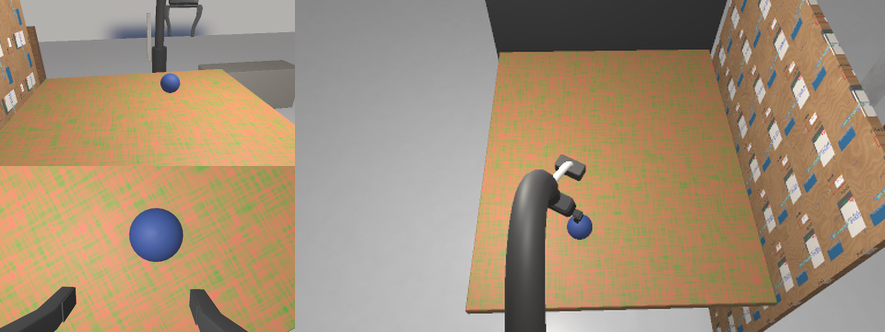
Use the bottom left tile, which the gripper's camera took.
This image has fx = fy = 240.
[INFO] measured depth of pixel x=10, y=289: 33.8 centimetres
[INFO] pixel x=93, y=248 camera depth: 33.6 centimetres
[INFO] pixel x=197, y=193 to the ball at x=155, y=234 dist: 11.0 centimetres
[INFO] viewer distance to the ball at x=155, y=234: 26.7 centimetres
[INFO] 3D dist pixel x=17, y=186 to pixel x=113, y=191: 13.8 centimetres
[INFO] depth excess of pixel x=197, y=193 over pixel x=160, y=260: 4.4 centimetres
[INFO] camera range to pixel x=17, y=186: 34.3 centimetres
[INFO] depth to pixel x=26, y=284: 33.7 centimetres
